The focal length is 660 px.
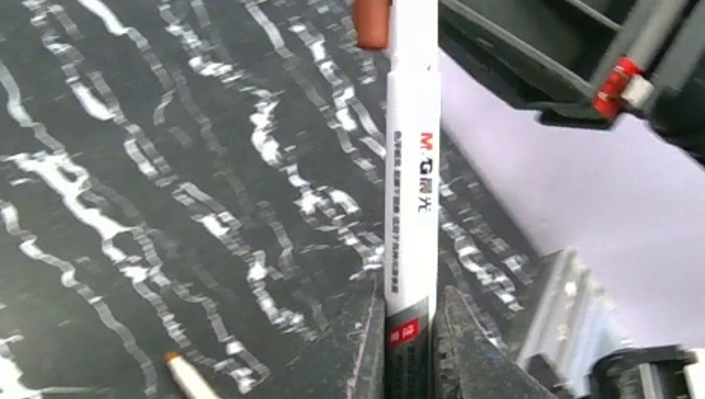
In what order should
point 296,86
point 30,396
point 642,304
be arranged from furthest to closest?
point 642,304, point 296,86, point 30,396

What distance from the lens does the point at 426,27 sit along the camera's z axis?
0.117m

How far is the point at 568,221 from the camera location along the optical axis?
72.4cm

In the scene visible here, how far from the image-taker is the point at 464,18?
20.1cm

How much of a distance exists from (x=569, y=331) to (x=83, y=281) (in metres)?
0.492

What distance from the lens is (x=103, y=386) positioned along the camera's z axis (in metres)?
0.325

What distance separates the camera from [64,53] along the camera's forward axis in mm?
408

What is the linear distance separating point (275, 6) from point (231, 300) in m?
0.292

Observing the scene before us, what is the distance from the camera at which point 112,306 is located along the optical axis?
1.144ft

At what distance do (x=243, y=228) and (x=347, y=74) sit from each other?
0.232m

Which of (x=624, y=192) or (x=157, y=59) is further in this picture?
(x=624, y=192)

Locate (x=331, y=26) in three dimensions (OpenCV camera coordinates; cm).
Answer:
(-1.8, -16.3, 63.0)

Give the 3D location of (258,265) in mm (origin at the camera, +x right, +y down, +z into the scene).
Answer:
(-59, 43, 428)

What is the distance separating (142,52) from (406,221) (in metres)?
0.377

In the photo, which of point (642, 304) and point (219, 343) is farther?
point (642, 304)

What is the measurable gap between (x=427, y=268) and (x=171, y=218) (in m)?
0.305

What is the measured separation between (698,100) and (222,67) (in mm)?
358

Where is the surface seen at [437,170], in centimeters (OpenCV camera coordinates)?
(1.6, -0.5, 12.0)

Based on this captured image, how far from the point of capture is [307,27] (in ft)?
1.968

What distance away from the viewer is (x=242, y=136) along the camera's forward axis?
47.6cm

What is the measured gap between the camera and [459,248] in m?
0.599

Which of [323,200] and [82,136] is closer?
[82,136]

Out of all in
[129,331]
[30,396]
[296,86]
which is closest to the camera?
[30,396]
